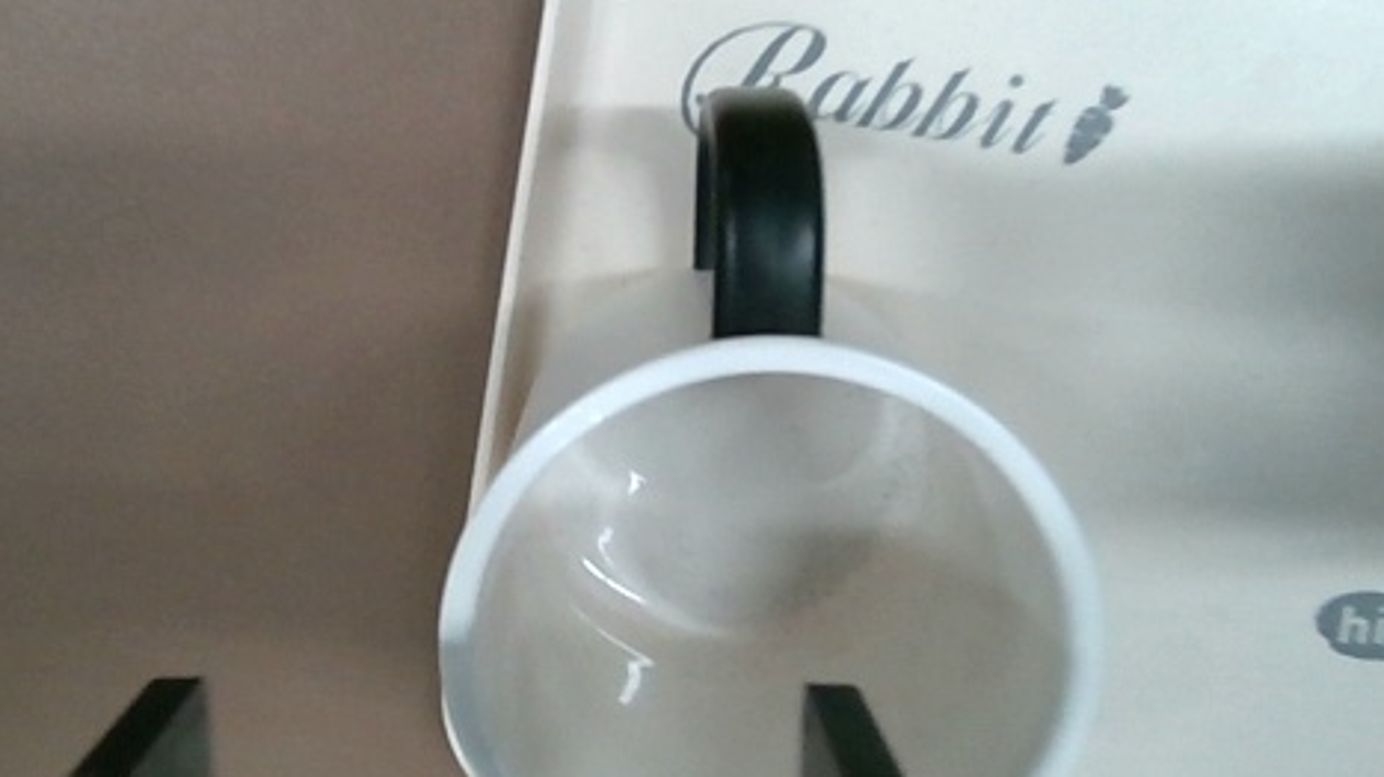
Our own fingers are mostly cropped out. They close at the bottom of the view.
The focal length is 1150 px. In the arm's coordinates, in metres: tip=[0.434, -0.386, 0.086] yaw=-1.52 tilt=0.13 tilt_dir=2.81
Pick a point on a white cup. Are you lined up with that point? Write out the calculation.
White cup: at (760, 582)
Going straight down, the gripper lands at: (512, 708)
Gap right in the picture ≈ 0.046 m
Gap up in the picture ≈ -0.012 m, after correcting for the viewing angle (in raw pixels, the point is above the landing spot)
Picture right, in the arm's axes = (cos(yaw), sin(yaw)) = (cos(-1.52), sin(-1.52)) = (0.051, -0.999)
Picture up, in the arm's axes = (-sin(yaw), cos(yaw)) = (0.999, 0.051)
Move = gap right * picture right + gap up * picture up = 0.046 * (0.051, -0.999) + (-0.012) * (0.999, 0.051) = (-0.010, -0.047) m
Goal = tip + move = (0.434, -0.386) + (-0.010, -0.047) = (0.424, -0.433) m
Distance to move = sqrt((-0.010)^2 + (-0.047)^2) = 0.048 m
Lined up (within 0.02 m)? 0.048 >= 0.02, so no
